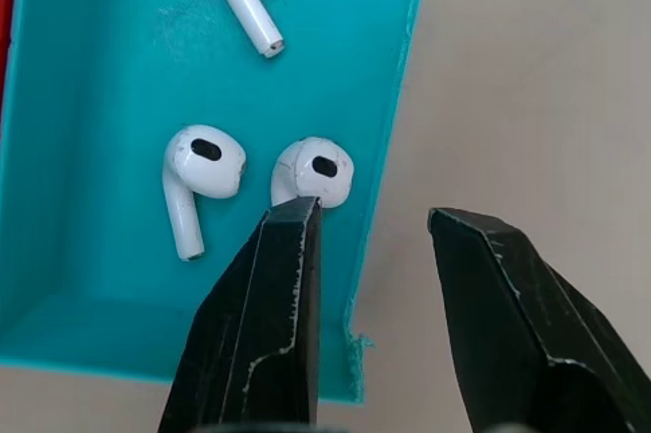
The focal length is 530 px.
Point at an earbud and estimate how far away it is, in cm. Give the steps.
Pixel: (206, 161)
Edges: (171, 224), (223, 132)
Span in the image = sqrt((223 - 171)**2 + (224 - 132)**2) = 106 px
Real span ~ 2.9 cm
Depth = focal length * real span / span in the image = 530 * 2.9 / 106 = 14.5 cm
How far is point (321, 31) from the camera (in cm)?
14.4
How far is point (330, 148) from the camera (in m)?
0.14
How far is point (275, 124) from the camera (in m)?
0.15
